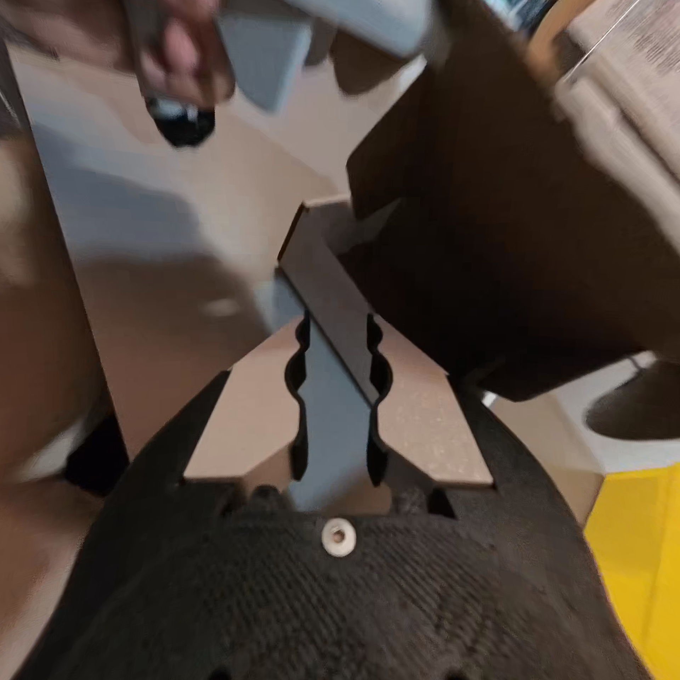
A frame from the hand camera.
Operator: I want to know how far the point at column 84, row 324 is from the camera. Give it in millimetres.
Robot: 206
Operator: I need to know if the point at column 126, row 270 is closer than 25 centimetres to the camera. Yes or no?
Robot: yes
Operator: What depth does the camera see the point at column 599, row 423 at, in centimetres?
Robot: 9.8
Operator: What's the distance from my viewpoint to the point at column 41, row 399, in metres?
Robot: 0.189
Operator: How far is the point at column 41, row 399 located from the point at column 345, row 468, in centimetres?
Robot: 20.5
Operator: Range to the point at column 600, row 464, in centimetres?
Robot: 28.2
